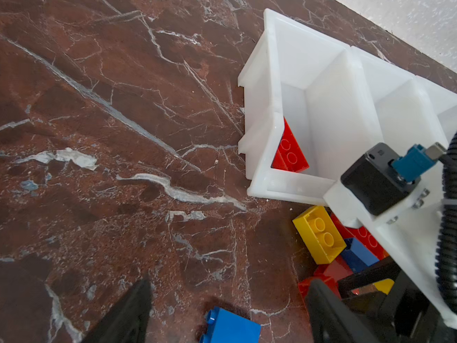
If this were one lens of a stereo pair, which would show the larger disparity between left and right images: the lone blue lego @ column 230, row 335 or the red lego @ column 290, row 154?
The lone blue lego.
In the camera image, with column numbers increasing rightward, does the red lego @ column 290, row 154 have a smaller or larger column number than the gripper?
Larger.
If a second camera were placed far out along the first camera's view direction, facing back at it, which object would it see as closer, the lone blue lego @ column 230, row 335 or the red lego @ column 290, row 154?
The red lego.
